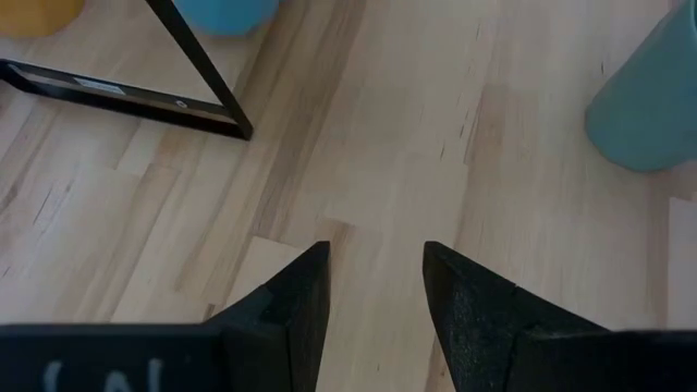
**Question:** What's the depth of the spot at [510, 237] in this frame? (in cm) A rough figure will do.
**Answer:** Roughly 24 cm.

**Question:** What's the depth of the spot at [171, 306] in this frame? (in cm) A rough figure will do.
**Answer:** Roughly 24 cm.

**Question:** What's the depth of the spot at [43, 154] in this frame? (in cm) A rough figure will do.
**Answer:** Roughly 27 cm.

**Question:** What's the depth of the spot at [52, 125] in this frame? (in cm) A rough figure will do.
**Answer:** Roughly 28 cm.

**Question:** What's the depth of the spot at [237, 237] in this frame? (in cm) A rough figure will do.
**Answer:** Roughly 25 cm.

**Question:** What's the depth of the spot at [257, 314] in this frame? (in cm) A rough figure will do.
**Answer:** Roughly 6 cm.

